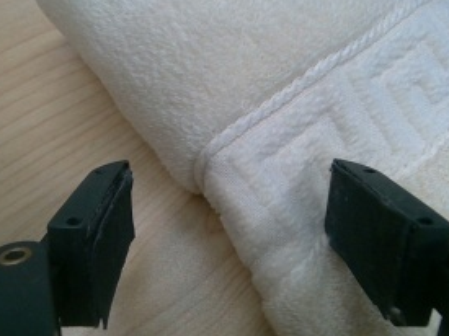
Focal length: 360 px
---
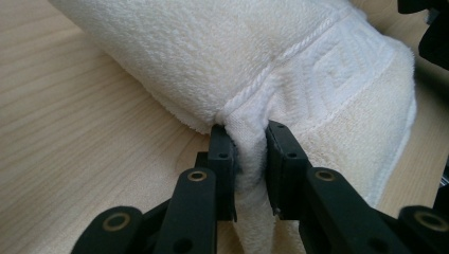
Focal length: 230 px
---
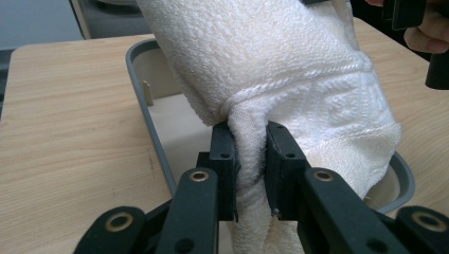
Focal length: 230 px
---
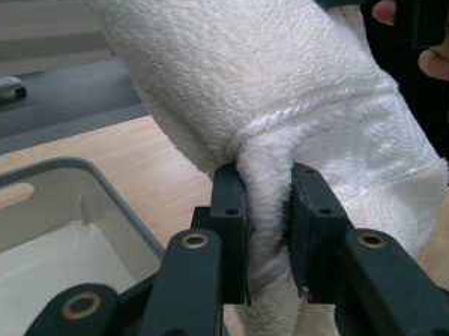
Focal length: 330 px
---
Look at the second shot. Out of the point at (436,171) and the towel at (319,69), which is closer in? the towel at (319,69)
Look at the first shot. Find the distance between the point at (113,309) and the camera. 115 millimeters
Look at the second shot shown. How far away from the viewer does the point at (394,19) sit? 262 millimeters
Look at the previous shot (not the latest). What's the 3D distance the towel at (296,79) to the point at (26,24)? 1444 millimeters
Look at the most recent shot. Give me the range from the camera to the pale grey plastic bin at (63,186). 346 millimeters
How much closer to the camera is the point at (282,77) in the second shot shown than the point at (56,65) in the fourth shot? 1241 millimeters
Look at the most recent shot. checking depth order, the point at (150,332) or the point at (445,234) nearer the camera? the point at (150,332)
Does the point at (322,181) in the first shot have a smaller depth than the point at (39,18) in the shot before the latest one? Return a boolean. true
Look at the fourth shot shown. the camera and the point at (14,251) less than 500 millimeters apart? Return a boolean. true
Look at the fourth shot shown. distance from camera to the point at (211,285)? 57 millimeters
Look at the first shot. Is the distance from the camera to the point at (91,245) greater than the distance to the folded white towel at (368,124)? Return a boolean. false
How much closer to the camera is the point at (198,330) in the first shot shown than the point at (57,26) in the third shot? 1032 millimeters
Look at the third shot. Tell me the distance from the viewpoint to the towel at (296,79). 111 millimeters
